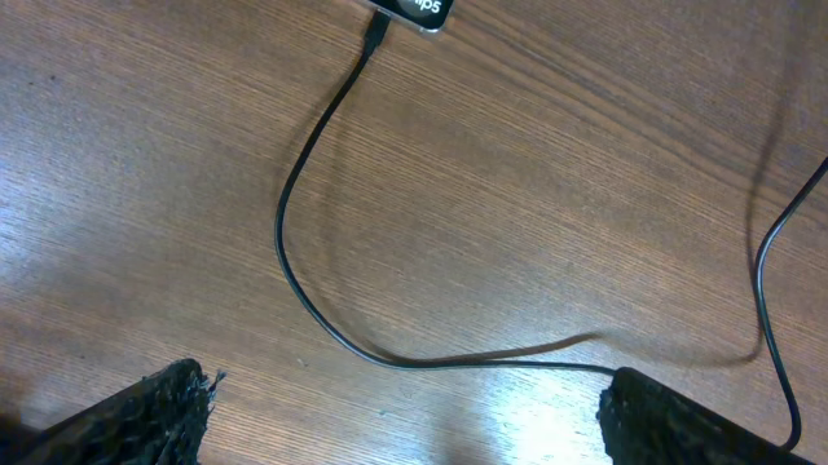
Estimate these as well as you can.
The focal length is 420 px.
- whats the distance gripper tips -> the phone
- 22.9 cm
